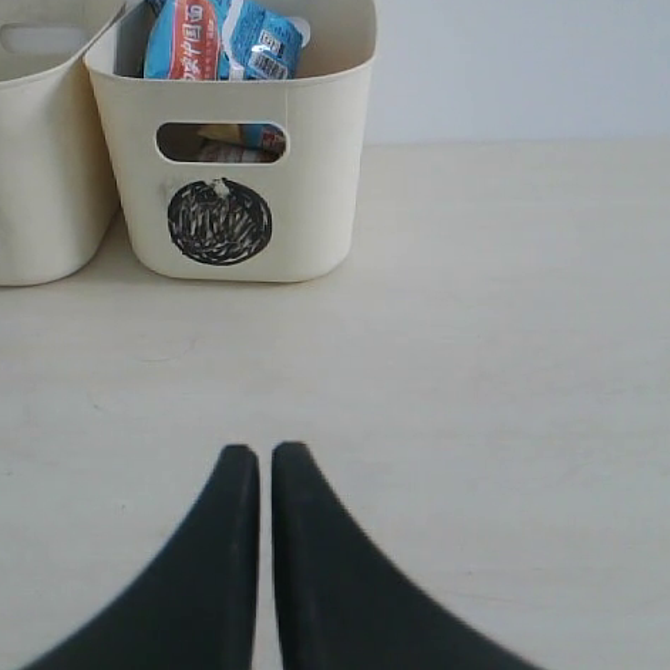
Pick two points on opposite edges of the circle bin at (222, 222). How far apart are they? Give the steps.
Actual size ≈ 15.6 cm
Edge pixels: (107, 137), (363, 137)
Apparent size = 363 - 107 = 256 px
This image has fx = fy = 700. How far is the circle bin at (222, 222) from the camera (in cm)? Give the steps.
Depth = focal length · actual size / apparent size = 700 · 15.6 / 256 = 42.7 cm
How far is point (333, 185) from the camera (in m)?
0.436
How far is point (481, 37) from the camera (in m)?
0.601
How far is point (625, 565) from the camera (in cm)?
30.0
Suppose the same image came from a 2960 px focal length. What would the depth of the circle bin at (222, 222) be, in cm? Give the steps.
Depth = focal length · actual size / apparent size = 2960 · 15.6 / 256 = 180.4 cm
